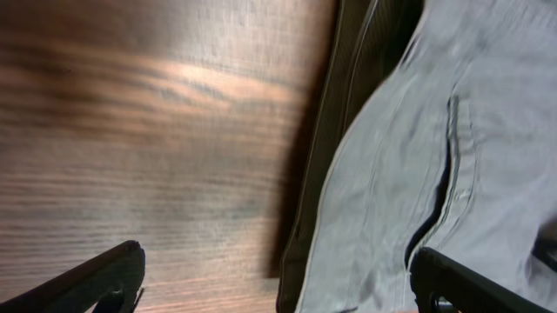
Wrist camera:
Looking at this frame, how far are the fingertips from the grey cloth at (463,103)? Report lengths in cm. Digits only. 17.7
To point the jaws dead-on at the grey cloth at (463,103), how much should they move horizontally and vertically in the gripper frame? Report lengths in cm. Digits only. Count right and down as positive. 12.8, -2.0
